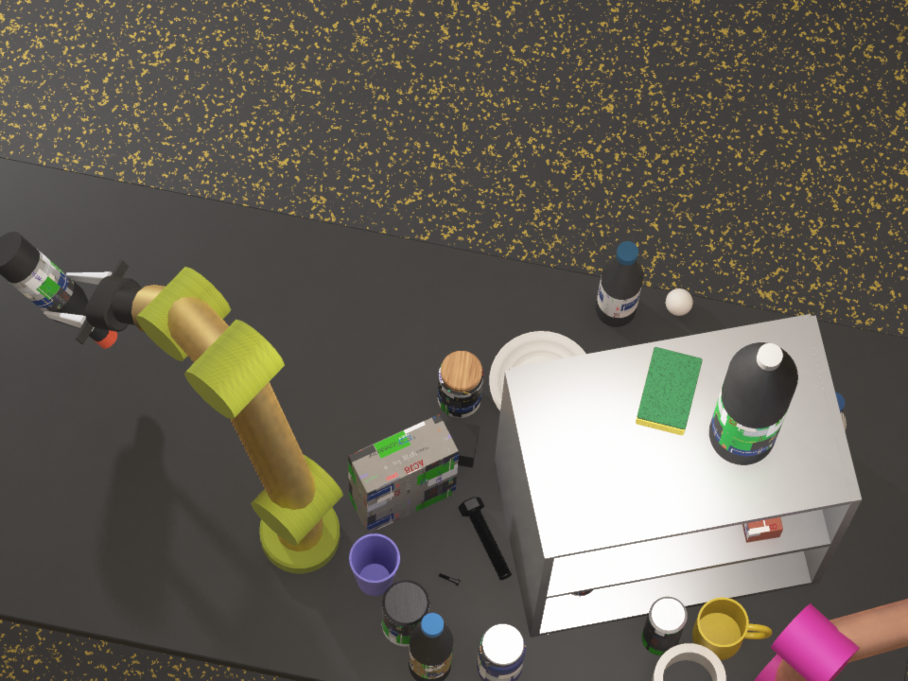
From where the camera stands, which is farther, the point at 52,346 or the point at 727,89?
the point at 727,89

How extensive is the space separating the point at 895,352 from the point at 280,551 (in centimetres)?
94.9

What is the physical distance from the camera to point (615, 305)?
451.4 cm

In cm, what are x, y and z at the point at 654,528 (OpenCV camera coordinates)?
(26.0, 24.3, 406.4)

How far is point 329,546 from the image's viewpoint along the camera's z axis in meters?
4.442

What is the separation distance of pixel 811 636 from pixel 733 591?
38.8 centimetres

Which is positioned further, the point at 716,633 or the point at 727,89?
the point at 727,89

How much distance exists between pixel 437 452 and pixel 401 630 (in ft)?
0.831

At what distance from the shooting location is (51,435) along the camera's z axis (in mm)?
4524

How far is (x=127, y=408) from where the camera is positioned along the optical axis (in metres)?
4.541

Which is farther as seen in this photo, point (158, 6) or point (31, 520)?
point (158, 6)

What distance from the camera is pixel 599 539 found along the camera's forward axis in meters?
4.057

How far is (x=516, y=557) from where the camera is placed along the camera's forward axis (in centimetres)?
442.5

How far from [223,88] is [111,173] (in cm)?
24.6

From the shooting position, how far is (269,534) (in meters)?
4.446

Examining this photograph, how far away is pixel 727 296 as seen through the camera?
5284 mm

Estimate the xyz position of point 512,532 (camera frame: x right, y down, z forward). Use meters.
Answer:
(0.082, 0.272, 4.430)
